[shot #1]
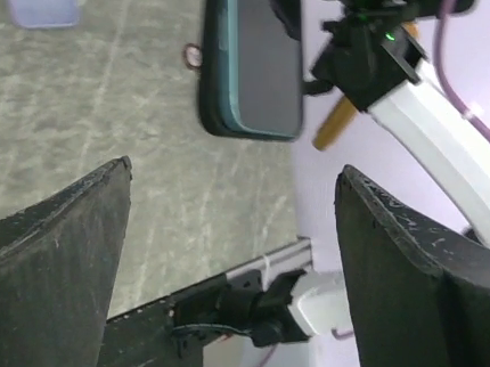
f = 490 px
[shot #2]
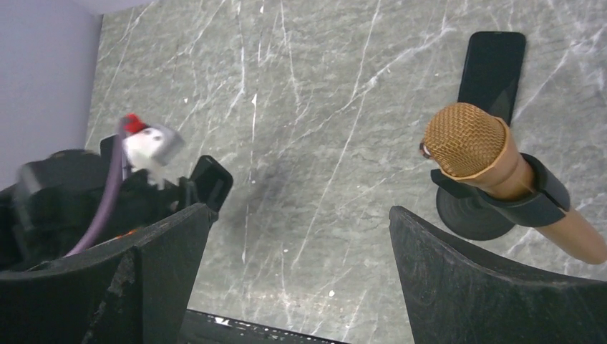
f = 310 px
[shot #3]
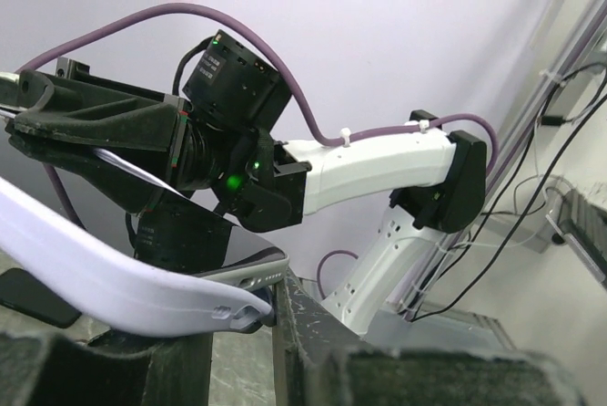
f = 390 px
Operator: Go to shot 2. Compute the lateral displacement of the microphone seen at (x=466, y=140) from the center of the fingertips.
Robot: 100 mm right
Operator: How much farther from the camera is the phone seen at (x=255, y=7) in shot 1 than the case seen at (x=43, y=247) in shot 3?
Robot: 163 mm
